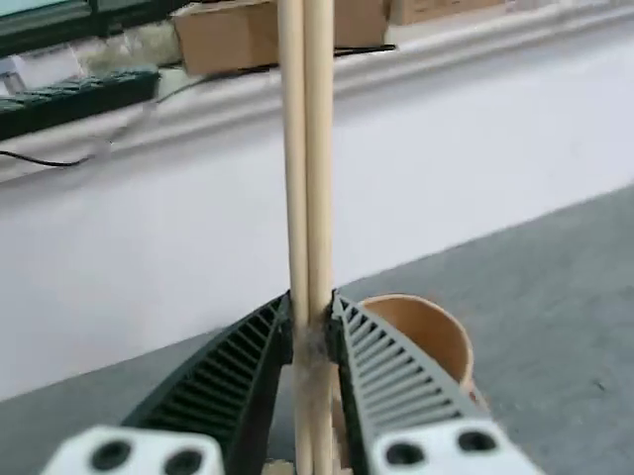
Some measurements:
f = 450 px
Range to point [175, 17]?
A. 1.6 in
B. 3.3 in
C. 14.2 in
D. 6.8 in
C. 14.2 in
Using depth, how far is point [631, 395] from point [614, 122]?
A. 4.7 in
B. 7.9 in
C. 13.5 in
C. 13.5 in
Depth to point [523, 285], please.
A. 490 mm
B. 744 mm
A. 490 mm
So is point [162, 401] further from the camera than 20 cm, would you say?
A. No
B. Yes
A. No
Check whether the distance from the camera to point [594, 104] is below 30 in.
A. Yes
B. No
A. Yes
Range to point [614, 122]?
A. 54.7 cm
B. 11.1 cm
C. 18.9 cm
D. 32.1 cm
A. 54.7 cm
